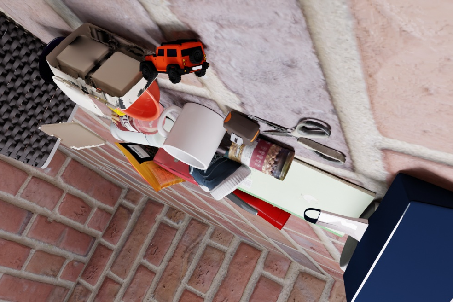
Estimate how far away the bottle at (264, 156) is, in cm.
75.0
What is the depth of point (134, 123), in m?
0.848
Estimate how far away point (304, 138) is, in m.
0.641
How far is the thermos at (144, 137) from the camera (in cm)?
100.4
